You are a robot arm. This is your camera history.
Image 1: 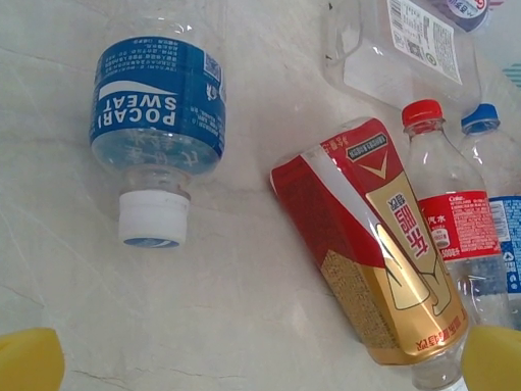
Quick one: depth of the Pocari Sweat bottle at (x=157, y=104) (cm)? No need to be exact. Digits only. 17
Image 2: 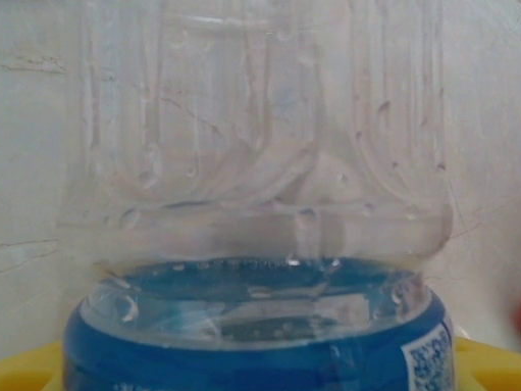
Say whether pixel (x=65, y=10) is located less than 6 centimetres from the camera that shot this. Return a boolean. False
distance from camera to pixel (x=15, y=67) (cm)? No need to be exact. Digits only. 10
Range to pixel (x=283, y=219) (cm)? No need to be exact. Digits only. 11
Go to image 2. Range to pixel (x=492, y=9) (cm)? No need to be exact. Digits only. 12
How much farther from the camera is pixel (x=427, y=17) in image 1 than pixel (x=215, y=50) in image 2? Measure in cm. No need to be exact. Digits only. 23
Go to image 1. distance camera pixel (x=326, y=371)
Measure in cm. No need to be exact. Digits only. 25
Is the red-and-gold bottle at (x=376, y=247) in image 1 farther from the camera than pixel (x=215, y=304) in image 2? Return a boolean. True
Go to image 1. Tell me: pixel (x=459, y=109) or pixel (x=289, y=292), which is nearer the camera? pixel (x=289, y=292)
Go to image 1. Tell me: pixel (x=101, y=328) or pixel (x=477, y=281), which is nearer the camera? pixel (x=101, y=328)
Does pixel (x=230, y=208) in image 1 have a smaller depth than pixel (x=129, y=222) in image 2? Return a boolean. False
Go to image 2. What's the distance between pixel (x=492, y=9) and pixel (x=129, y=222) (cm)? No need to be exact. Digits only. 12
